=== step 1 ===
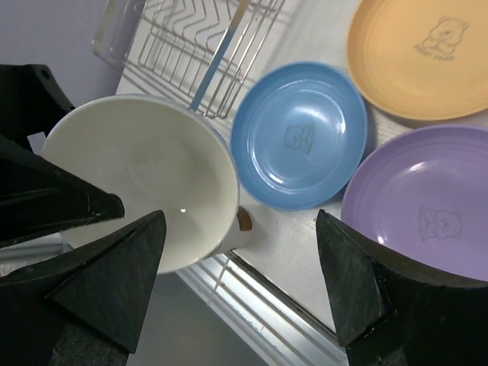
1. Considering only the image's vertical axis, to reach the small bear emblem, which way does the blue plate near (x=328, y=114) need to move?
Up.
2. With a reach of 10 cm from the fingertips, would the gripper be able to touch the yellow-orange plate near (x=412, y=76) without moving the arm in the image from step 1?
No.
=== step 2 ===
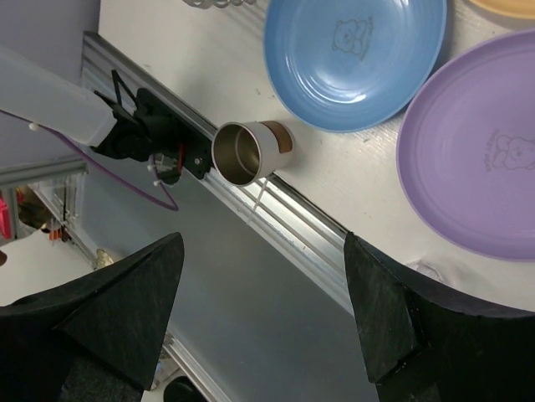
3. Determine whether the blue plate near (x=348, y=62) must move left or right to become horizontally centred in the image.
Left.
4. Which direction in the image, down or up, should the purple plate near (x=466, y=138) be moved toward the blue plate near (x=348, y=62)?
Up.
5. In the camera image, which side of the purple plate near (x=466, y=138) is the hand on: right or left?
Left.
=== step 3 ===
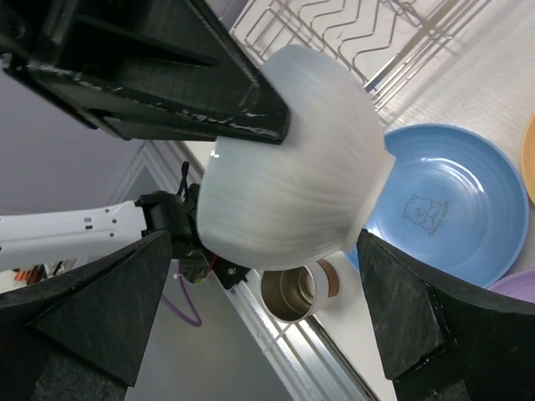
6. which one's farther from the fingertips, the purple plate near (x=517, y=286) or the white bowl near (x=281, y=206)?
The purple plate.
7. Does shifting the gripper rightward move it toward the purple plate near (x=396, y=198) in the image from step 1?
Yes.
